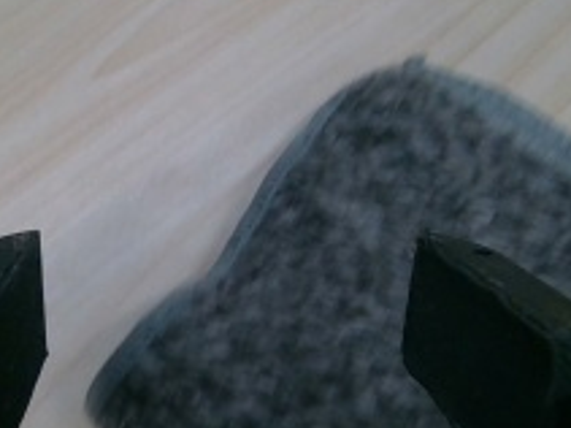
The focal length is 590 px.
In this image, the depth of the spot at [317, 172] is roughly 16.8 centimeters.
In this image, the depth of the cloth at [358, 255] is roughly 16.0 centimeters.
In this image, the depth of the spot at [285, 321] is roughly 15.1 centimeters.
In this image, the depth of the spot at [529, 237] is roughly 16.6 centimeters.
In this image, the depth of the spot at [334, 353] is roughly 14.9 centimeters.
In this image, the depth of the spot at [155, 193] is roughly 16.1 centimeters.
